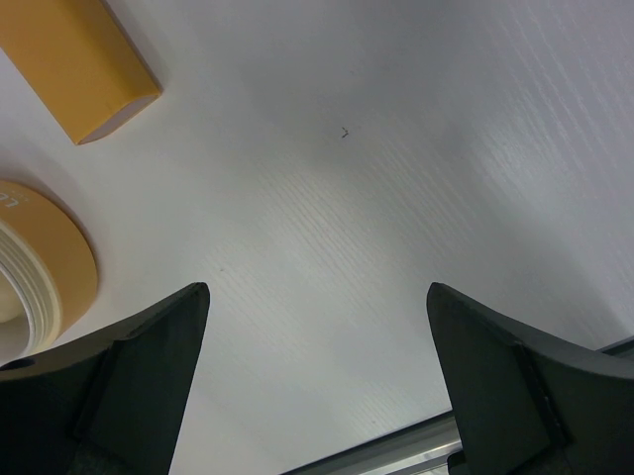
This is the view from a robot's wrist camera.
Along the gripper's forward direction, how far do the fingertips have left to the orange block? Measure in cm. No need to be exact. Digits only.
10
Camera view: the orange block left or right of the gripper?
left
